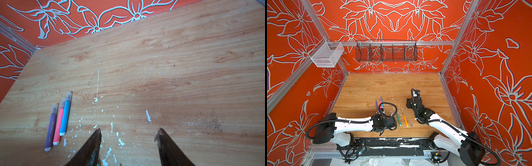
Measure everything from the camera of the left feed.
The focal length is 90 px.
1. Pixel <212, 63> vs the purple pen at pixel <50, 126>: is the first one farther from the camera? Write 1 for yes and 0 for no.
0
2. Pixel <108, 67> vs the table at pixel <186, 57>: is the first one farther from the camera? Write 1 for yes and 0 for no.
1
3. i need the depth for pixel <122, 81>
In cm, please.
31.3 centimeters
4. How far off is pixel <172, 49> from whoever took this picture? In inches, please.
12.3 inches
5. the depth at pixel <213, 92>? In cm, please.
22.2 centimeters
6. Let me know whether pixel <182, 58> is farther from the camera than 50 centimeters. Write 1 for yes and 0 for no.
0
